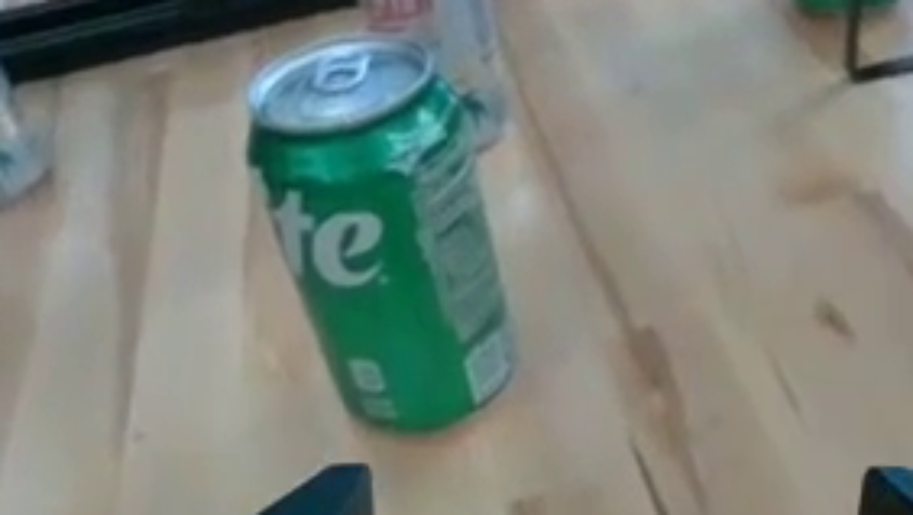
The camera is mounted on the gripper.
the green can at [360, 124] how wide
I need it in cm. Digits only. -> 6.1
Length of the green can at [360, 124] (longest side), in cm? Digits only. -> 12.7
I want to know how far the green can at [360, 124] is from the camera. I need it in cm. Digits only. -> 28.7
